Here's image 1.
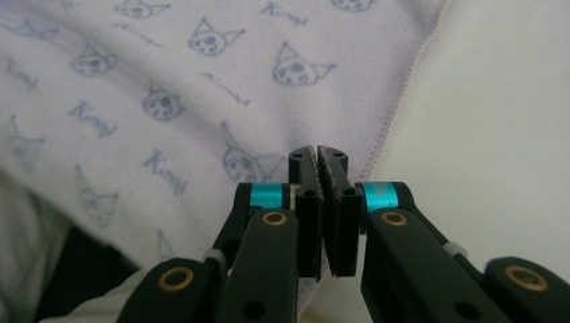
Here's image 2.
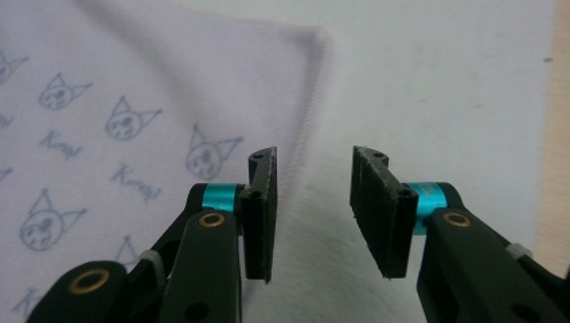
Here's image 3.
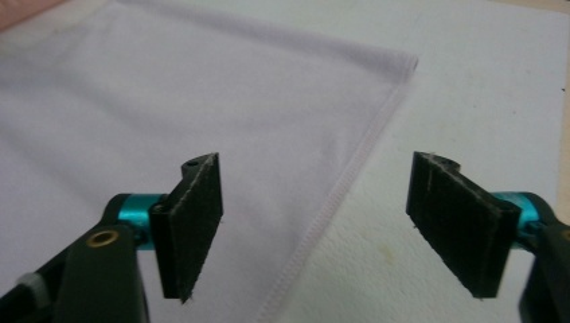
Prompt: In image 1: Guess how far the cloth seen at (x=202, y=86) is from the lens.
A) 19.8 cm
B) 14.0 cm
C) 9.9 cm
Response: B

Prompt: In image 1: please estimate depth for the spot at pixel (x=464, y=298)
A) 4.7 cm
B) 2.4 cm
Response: A

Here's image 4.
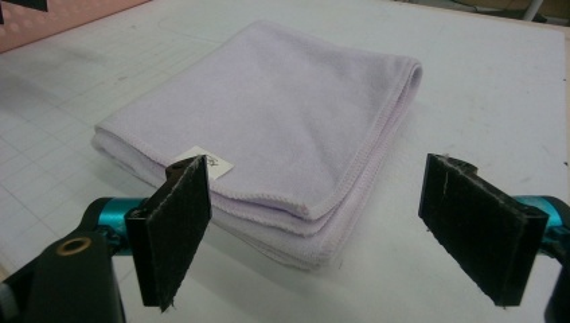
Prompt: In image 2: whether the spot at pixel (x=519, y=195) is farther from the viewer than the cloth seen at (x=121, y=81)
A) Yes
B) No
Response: B

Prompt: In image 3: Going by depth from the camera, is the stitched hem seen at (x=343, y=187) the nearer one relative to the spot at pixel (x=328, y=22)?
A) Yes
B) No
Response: A

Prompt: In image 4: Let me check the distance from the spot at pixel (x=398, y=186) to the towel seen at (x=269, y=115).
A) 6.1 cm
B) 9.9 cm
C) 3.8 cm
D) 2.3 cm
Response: B

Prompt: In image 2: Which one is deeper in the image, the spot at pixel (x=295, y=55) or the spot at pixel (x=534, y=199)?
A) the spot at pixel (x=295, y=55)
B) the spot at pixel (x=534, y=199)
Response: A

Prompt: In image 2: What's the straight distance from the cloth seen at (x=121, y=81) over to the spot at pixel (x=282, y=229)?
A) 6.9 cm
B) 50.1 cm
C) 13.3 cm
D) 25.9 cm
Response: C

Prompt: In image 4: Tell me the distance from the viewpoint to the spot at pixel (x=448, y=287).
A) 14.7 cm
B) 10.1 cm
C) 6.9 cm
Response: A

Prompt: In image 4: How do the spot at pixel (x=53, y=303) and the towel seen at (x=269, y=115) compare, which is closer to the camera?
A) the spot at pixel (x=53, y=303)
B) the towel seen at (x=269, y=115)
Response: A

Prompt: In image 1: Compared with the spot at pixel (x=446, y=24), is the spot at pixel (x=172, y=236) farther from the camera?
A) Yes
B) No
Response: B

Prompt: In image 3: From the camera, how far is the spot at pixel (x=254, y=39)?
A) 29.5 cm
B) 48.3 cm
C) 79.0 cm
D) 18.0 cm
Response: A

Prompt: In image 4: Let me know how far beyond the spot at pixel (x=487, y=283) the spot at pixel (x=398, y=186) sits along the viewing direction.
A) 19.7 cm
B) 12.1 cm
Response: B

